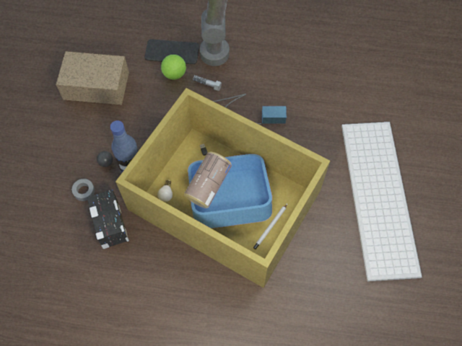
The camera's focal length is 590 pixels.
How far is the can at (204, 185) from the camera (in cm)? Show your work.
True size ≈ 12.5 cm
Opposite edges: (195, 202), (221, 156)
Size in pixels = sqrt((221 - 195)^2 + (202 - 156)^2) = 53 px
Depth = focal length * true size / size in pixels = 590 * 12.5 / 53 = 139.2 cm
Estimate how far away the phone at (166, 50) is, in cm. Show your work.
True size ≈ 15.5 cm
Opposite edges: (145, 49), (198, 53)
Size in pixels = sqrt((198 - 145)^2 + (53 - 49)^2) = 53 px
Depth = focal length * true size / size in pixels = 590 * 15.5 / 53 = 172.5 cm
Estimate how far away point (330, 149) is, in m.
1.575
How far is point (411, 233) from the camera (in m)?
1.455
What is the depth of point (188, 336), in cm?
136.2
